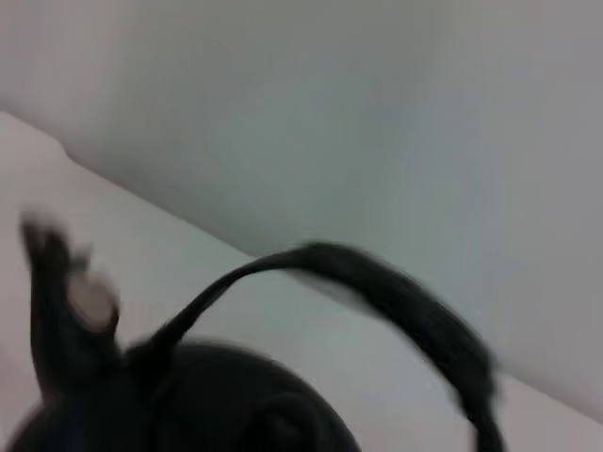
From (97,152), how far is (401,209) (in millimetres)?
326

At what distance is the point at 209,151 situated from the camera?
1.736 ft

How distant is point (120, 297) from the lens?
39.1 centimetres

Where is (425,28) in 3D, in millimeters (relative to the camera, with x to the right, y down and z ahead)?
(86, -145, 420)

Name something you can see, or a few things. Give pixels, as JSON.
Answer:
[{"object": "handle", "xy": [377, 282]}, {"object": "spout", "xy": [57, 282]}]

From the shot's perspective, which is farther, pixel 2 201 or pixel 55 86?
pixel 55 86

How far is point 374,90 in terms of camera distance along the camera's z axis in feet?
1.468

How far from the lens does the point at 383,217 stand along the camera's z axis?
46.8cm

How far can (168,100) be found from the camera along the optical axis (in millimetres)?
539

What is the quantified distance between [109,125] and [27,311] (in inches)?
10.79

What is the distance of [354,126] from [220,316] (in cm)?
18.5

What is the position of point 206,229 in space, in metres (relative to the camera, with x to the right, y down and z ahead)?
(-0.097, 0.002, 0.548)

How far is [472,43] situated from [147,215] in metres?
0.302

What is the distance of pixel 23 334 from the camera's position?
1.090 feet

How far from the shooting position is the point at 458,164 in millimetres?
431

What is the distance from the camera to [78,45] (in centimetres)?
57.4

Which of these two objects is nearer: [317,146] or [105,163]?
[317,146]

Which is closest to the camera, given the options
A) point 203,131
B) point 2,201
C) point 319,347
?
point 319,347
